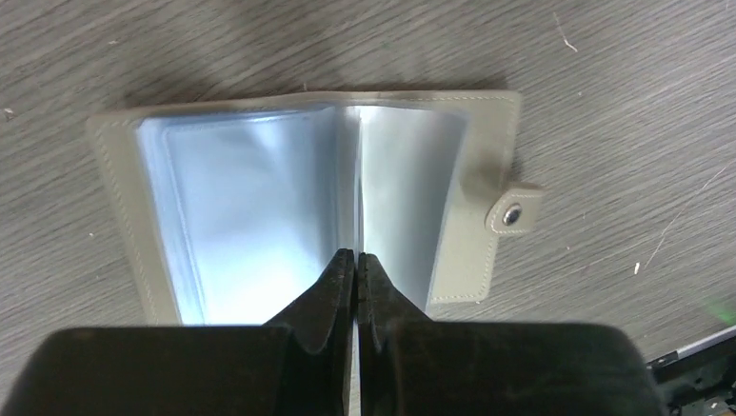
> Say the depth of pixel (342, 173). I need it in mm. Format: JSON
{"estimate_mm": 172}
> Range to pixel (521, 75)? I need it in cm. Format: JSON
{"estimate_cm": 17.1}
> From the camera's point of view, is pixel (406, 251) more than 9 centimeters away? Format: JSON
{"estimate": true}
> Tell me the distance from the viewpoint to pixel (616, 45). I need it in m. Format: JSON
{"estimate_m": 0.173}
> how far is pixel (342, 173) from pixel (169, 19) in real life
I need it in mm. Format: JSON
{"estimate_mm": 83}
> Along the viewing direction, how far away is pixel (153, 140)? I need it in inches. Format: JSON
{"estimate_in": 6.0}
